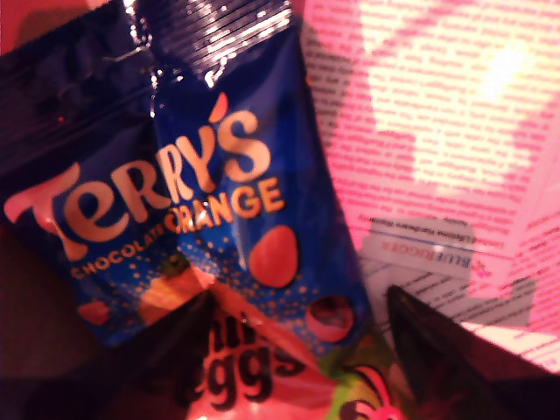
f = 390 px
Check whether the spot at pixel (493, 255) lies at a greater depth than the spot at pixel (314, 205). (yes/no)
Yes.
Depth estimate for the spot at pixel (269, 22), please. Give it in centimetres. Leave out the unit.
9.1
What's the range from the camera to the spot at pixel (369, 384) in centimetres? Leave out the unit.
11.4
Give me the depth of the printed white sheet seen at (420, 132). Give it in centimetres. Leave out the unit.
11.3
